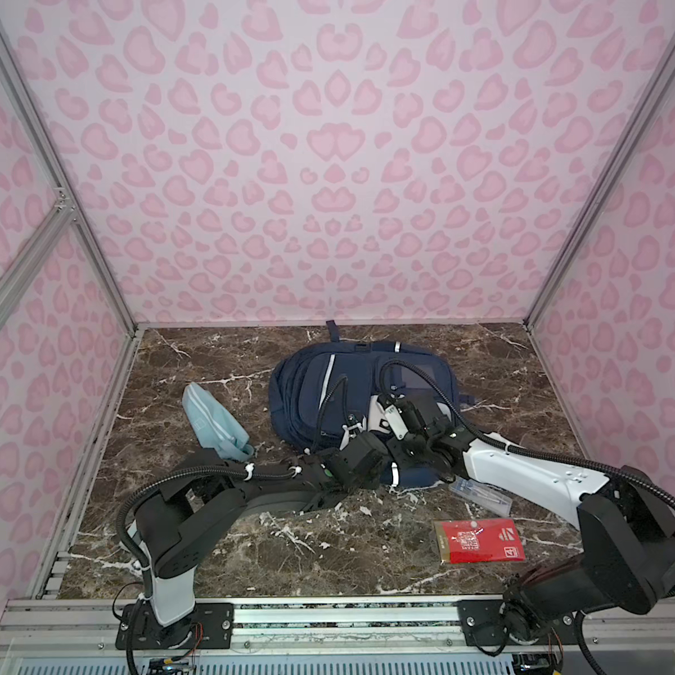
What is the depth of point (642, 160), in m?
0.859
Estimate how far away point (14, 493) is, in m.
0.808
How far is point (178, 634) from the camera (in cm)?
65.0
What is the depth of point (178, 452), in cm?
97.8
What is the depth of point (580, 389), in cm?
107.0
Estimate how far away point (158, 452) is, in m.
0.978
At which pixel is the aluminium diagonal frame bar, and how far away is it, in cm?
(61, 211), 91.3 cm
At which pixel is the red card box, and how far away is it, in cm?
(459, 542), 83.5 cm
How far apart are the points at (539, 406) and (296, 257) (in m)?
0.719
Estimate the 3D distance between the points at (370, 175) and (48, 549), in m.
1.067
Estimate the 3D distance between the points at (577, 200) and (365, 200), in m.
0.494
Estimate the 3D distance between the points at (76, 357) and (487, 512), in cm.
100.3
